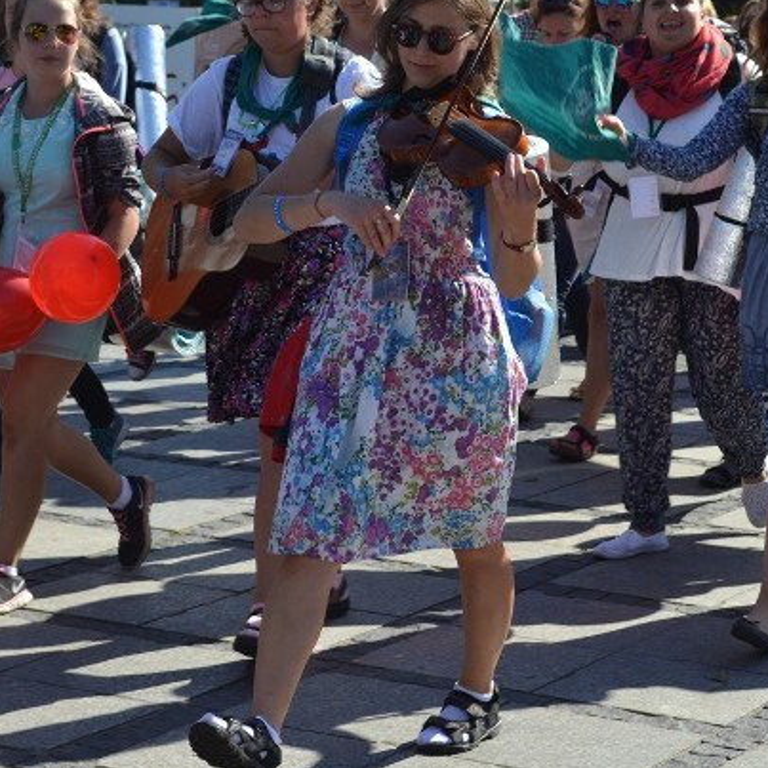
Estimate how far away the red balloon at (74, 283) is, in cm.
617.6
